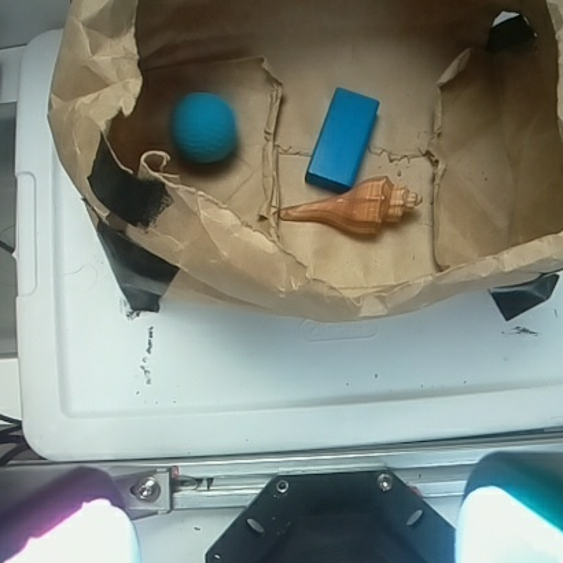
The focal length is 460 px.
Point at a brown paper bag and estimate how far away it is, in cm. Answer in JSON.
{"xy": [504, 136], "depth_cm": 29.1}
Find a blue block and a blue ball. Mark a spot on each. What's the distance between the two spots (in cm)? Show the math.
Blue block: pixel (349, 122), depth ≈ 28.1 cm
Blue ball: pixel (202, 120), depth ≈ 27.2 cm
Difference across the image ≈ 9.1 cm
Depth difference = 28.1 - 27.2 = 0.9 cm
Distance = √(difference across the image² + depth difference²) = √(9.1² + 0.9²) = 9.1 cm
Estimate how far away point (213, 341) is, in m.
0.288
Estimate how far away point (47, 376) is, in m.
0.288
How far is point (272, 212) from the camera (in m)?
0.284
